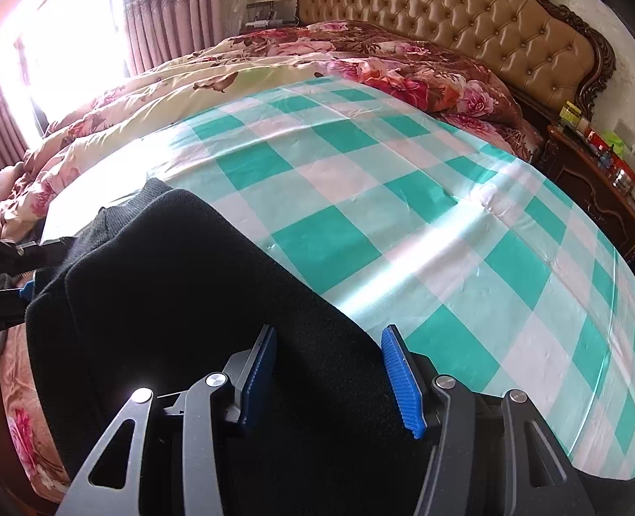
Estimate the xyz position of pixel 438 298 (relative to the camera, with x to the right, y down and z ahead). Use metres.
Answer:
(0.076, 0.025, 0.148)

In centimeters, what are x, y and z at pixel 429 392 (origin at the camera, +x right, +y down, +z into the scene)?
(3.5, 4.2, 6.7)

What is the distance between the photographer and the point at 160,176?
21.5 cm

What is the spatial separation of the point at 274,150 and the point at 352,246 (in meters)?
0.139

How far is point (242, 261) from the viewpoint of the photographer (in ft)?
0.439

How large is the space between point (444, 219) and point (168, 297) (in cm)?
20.7

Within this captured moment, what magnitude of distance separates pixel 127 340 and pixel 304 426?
105 millimetres

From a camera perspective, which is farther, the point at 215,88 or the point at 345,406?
the point at 215,88

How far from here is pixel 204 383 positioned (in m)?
0.069

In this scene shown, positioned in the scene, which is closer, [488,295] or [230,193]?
[488,295]

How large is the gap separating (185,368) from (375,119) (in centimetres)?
34.8

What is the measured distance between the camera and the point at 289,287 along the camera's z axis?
130 millimetres

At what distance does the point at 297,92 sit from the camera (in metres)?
0.358

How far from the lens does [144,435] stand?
0.144 ft

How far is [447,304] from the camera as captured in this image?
0.146m

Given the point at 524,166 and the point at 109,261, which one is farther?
the point at 524,166

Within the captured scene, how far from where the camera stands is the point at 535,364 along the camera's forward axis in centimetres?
11.4

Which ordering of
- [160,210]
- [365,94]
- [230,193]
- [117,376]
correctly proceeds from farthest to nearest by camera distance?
[365,94] > [230,193] > [160,210] > [117,376]

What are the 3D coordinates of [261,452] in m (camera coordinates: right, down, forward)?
(-0.027, 0.089, 0.091)

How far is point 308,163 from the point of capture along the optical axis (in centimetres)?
23.2

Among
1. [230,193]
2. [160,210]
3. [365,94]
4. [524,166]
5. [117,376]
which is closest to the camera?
[117,376]

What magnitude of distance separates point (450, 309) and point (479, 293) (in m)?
0.029

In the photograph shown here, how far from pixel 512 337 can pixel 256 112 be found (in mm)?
367
